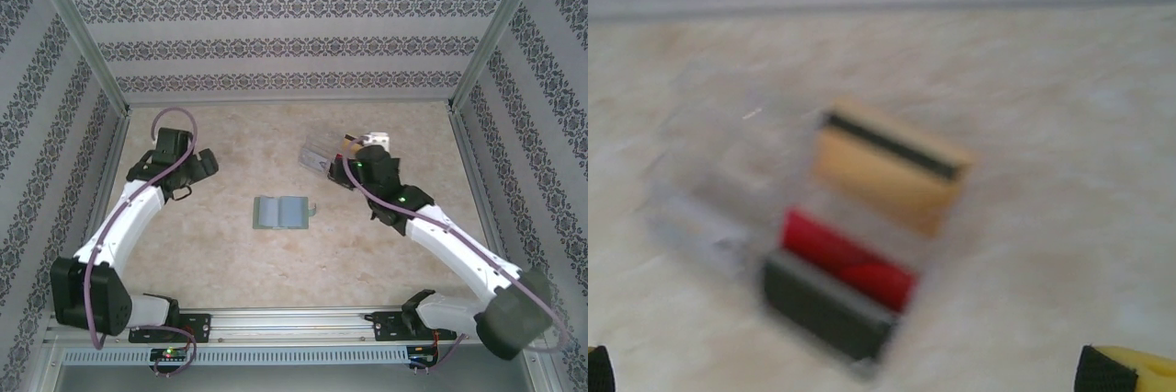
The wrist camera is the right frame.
Give me the depth of the credit cards @ (879, 170). Answer in a sentence.
Answer:
The credit cards @ (879, 170) lies at roughly 27.0 centimeters from the camera.
How far is the credit cards @ (879, 170) laterally from where the fingertips are? Answer in a sentence.
Answer:
The left-right offset of the credit cards @ (879, 170) with respect to the end effector is 2.1 centimeters right.
